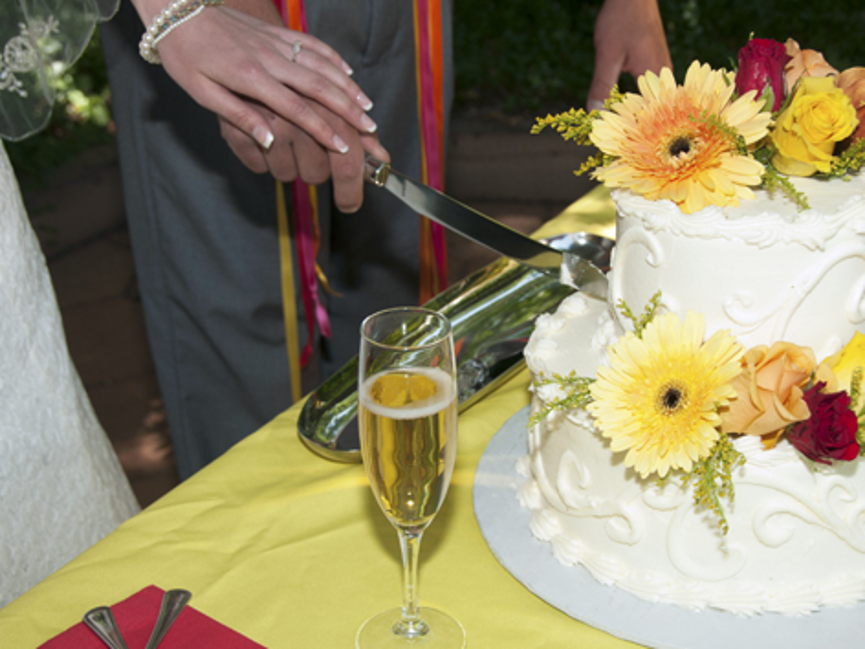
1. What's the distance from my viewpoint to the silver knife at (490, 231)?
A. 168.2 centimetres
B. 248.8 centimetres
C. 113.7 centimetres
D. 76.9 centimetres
C
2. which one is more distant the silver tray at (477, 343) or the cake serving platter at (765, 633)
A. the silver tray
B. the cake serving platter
A
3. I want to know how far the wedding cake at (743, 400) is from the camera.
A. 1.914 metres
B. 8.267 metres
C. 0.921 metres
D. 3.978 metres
C
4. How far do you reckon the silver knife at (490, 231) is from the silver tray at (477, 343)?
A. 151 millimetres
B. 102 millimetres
B
